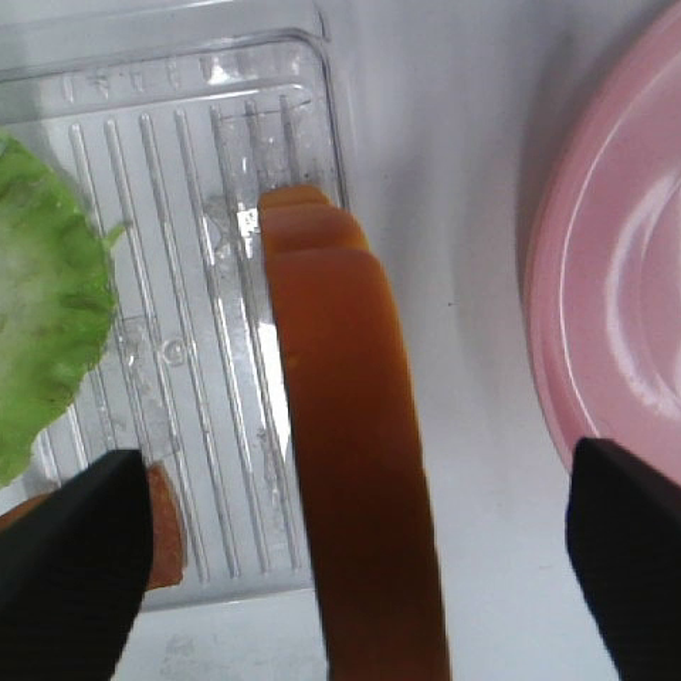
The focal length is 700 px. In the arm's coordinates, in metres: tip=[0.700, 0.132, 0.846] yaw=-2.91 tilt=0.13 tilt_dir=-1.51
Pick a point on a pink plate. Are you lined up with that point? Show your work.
Pink plate: pixel (671, 261)
Going straight down, the gripper lands at: (354, 493)
Error right in the picture ≈ 0.105 m
Error up in the picture ≈ 0.024 m
Picture right, in the arm's axes = (cos(yaw), sin(yaw)) = (cos(-2.91), sin(-2.91)) = (-0.973, -0.230)
Picture up, in the arm's axes = (-sin(yaw), cos(yaw)) = (0.230, -0.973)
Move = error right × picture right + error up × picture up = 0.105 × (-0.973, -0.230) + 0.024 × (0.230, -0.973) = (-0.097, -0.048) m
New position = tip + move = (0.700, 0.132) + (-0.097, -0.048) = (0.603, 0.084) m
Length of the move = √((-0.097)² + (-0.048)²) = 0.108 m
Lined up (within 0.02 m)? 0.108 ≥ 0.02, so no
